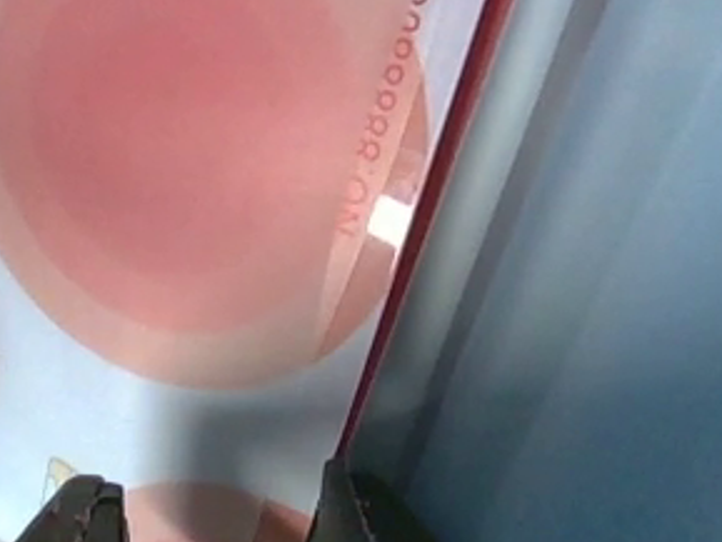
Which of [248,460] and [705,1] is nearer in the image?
[705,1]

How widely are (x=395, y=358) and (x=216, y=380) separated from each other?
0.060 feet

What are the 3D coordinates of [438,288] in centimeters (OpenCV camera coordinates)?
(0.7, 0.1, 8.8)

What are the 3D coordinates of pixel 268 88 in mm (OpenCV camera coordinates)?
(-8, -16, 86)

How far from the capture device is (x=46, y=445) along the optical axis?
0.358 ft

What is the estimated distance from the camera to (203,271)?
0.094m

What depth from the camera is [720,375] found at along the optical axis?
0.080 meters

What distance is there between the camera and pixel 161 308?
0.097m

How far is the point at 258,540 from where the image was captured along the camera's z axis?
100 mm

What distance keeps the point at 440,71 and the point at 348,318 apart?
0.024 m

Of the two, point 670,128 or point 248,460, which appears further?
point 248,460

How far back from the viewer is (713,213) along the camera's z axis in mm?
77

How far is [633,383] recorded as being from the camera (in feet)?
0.273

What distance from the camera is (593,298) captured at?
8.3 centimetres

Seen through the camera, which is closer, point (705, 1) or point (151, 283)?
point (705, 1)

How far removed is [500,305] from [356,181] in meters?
0.016

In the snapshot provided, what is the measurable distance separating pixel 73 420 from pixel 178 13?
4.7 centimetres

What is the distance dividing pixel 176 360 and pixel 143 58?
0.030 meters

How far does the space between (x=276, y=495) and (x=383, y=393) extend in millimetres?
16

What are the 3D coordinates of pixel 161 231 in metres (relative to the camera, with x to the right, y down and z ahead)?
(-0.020, -0.004, 0.095)

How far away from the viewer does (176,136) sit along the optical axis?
0.091 m
